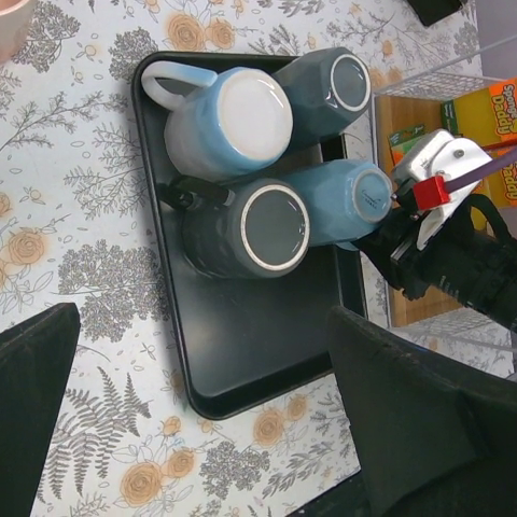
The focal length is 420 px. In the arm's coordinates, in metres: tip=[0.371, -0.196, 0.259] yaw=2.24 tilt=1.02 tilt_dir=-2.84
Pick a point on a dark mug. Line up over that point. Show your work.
Dark mug: pixel (246, 231)
Going straight down, the gripper lands at: (64, 293)
Offset right in the picture ≈ 0.120 m
Offset up in the picture ≈ 0.050 m
Picture right, in the arm's axes = (cos(yaw), sin(yaw)) = (cos(2.24), sin(2.24)) = (-0.620, 0.784)
Picture up, in the arm's axes = (-sin(yaw), cos(yaw)) = (-0.784, -0.620)
Move = offset right × picture right + offset up × picture up = 0.120 × (-0.620, 0.784) + 0.050 × (-0.784, -0.620) = (-0.114, 0.063) m
New position = tip + move = (0.371, -0.196) + (-0.114, 0.063) = (0.257, -0.133) m
Length of the move = √((-0.114)² + 0.063²) = 0.130 m
Lined up already (within 0.02 m)? 0.130 ≥ 0.02, so no
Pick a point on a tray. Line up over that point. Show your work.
Tray: pixel (250, 336)
Going straight down, the gripper lands at: (64, 293)
Offset right in the picture ≈ 0.188 m
Offset up in the picture ≈ -0.047 m
Picture right, in the arm's axes = (cos(yaw), sin(yaw)) = (cos(2.24), sin(2.24)) = (-0.620, 0.784)
Picture up, in the arm's axes = (-sin(yaw), cos(yaw)) = (-0.784, -0.620)
Move = offset right × picture right + offset up × picture up = 0.188 × (-0.620, 0.784) + (-0.047) × (-0.784, -0.620) = (-0.080, 0.177) m
New position = tip + move = (0.371, -0.196) + (-0.080, 0.177) = (0.291, -0.019) m
Length of the move = √((-0.080)² + 0.177²) = 0.194 m
Lined up already (within 0.02 m)? 0.194 ≥ 0.02, so no
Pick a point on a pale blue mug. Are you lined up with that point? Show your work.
Pale blue mug: pixel (228, 129)
Going straight down, the gripper lands at: (64, 293)
Offset right in the picture ≈ 0.100 m
Offset up in the picture ≈ 0.126 m
Picture right, in the arm's axes = (cos(yaw), sin(yaw)) = (cos(2.24), sin(2.24)) = (-0.620, 0.784)
Picture up, in the arm's axes = (-sin(yaw), cos(yaw)) = (-0.784, -0.620)
Move = offset right × picture right + offset up × picture up = 0.100 × (-0.620, 0.784) + 0.126 × (-0.784, -0.620) = (-0.161, 0.000) m
New position = tip + move = (0.371, -0.196) + (-0.161, 0.000) = (0.210, -0.196) m
Length of the move = √((-0.161)² + 0.000²) = 0.161 m
Lined up (within 0.02 m)? 0.161 ≥ 0.02, so no
